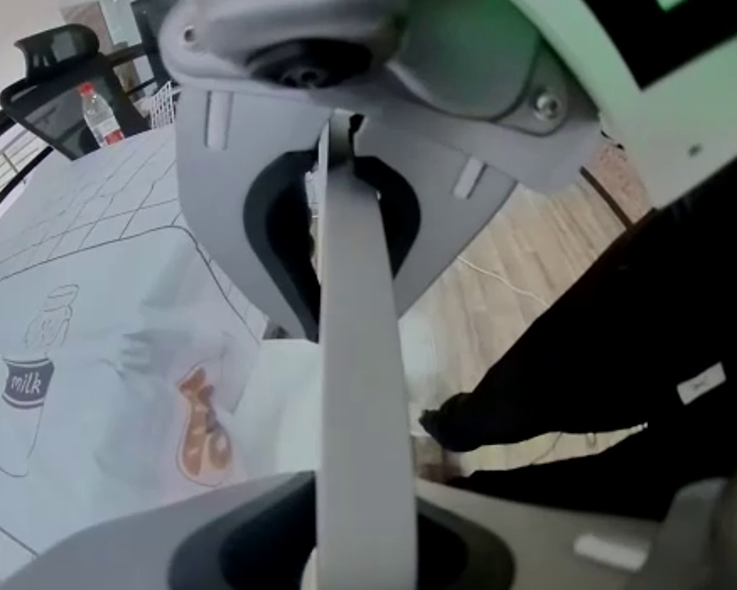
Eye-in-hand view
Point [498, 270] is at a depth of fifty-three inches.
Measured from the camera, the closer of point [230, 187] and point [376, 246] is point [230, 187].
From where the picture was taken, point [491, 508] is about two inches away.
